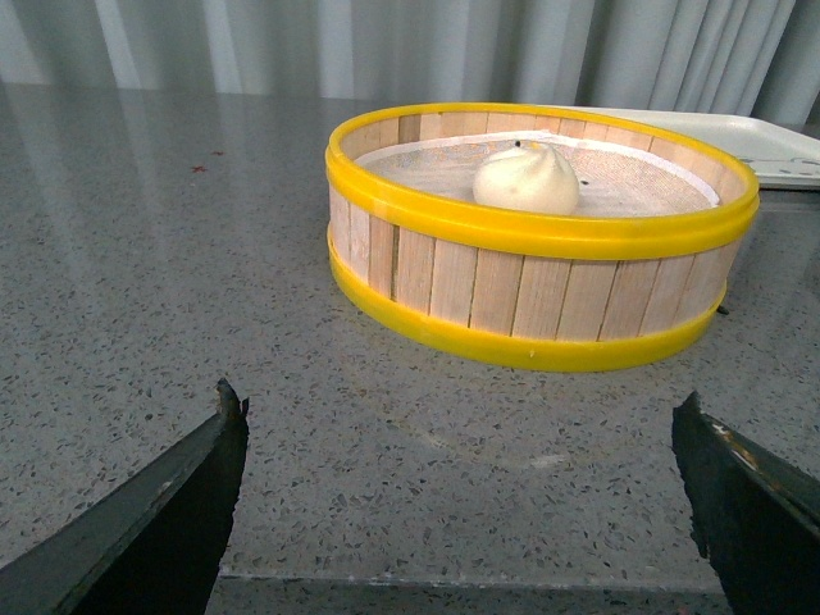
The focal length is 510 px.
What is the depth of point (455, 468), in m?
0.169
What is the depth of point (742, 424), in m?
0.194
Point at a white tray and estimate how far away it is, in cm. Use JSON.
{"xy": [769, 141], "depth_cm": 61.2}
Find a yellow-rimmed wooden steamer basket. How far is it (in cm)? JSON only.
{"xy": [537, 282], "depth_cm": 19.3}
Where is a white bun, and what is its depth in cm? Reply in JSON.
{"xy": [527, 178], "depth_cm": 26.5}
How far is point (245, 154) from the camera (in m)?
0.465
